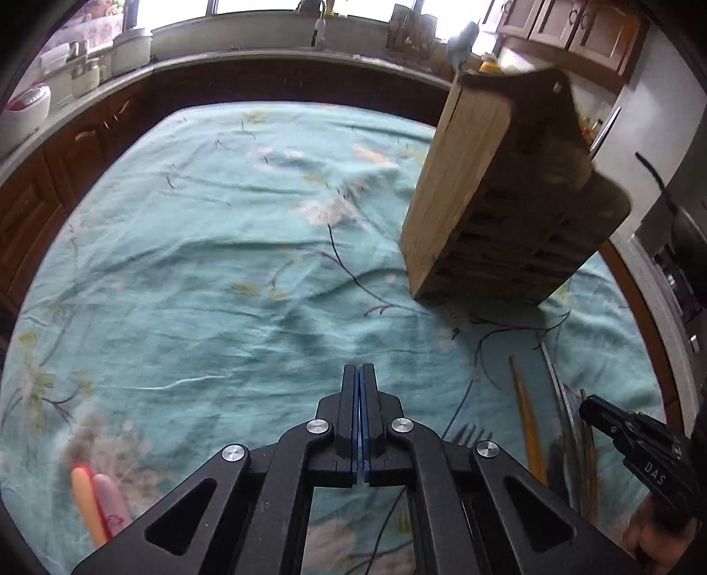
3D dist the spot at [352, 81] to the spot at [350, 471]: 1.300 m.
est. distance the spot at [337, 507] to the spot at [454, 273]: 0.164 m.
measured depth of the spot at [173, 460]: 0.108 m.
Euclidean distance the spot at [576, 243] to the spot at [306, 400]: 0.224 m.
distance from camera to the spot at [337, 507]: 0.117 m.
